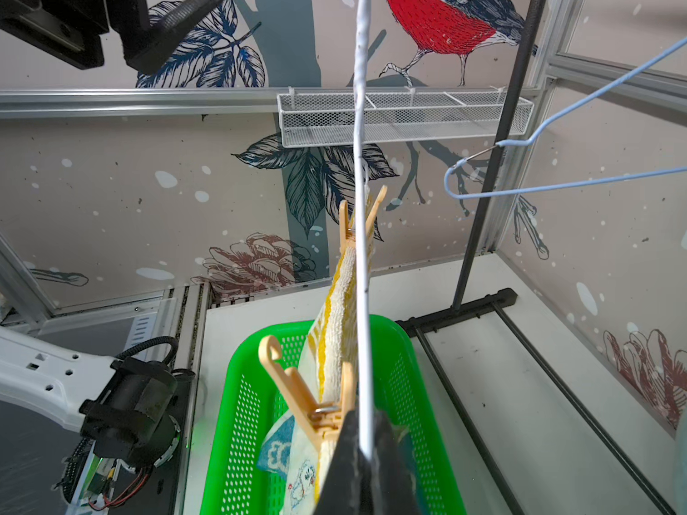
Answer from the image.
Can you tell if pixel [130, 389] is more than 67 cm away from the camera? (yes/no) no
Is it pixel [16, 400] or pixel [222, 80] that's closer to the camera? pixel [16, 400]
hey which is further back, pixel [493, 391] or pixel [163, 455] pixel [493, 391]
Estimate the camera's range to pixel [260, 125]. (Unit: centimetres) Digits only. 54.9
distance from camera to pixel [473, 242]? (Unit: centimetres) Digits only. 50.7
